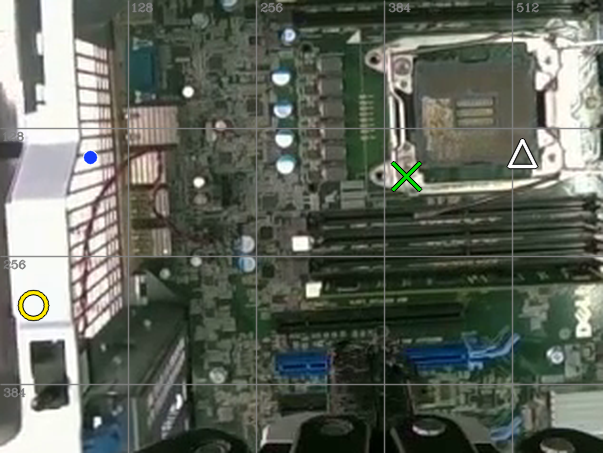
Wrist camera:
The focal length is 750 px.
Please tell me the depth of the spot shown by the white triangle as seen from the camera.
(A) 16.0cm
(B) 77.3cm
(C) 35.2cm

(C)

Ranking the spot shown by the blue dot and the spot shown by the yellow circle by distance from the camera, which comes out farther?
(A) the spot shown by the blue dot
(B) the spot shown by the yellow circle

(A)

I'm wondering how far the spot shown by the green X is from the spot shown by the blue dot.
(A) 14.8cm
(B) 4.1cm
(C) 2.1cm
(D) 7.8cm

(A)

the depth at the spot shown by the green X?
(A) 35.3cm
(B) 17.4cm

(A)

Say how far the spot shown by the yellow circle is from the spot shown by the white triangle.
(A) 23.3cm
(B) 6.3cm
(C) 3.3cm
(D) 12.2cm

(A)

